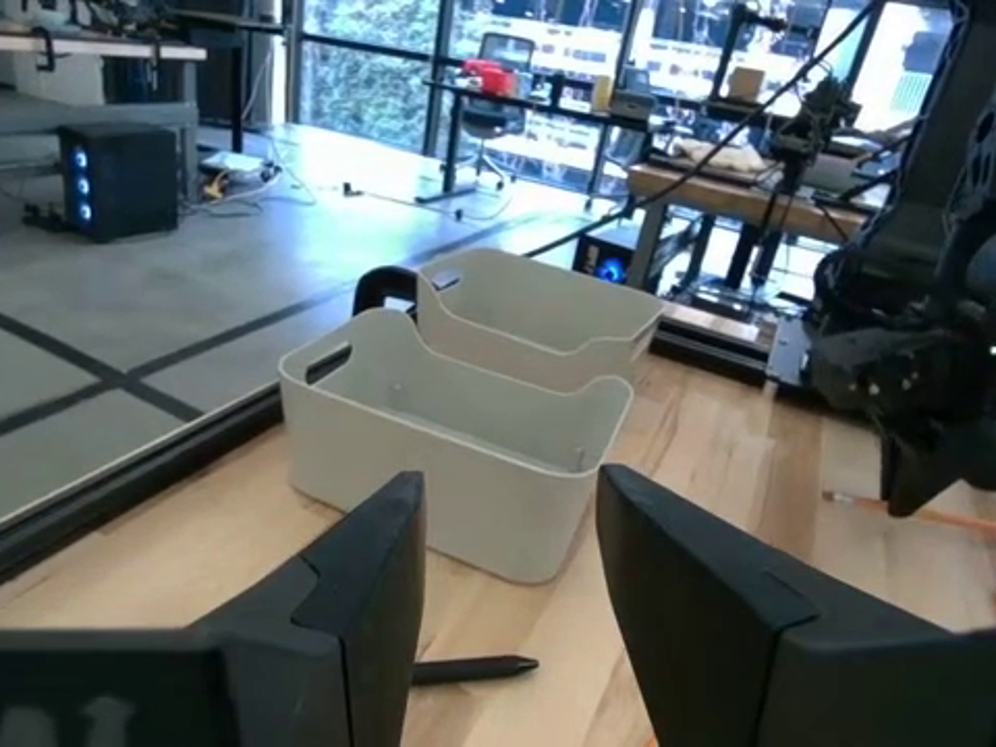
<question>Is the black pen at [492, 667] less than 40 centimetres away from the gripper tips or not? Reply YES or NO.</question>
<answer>YES</answer>
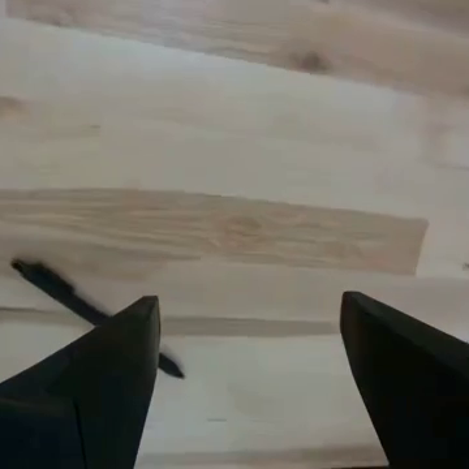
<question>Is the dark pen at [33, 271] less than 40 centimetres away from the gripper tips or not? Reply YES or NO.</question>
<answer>YES</answer>
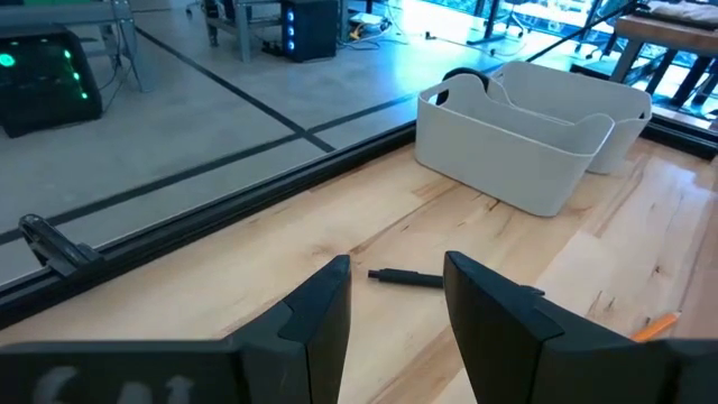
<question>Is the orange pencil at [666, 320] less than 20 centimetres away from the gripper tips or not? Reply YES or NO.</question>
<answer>NO</answer>
